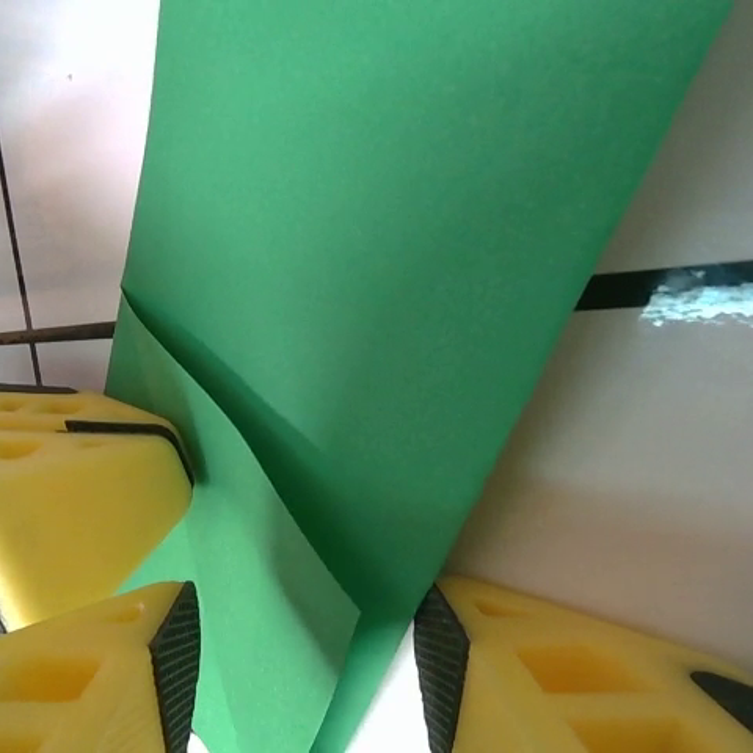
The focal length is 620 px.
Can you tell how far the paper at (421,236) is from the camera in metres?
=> 0.080 metres
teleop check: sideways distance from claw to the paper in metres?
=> 0.014 metres right
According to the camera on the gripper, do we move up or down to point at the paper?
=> up
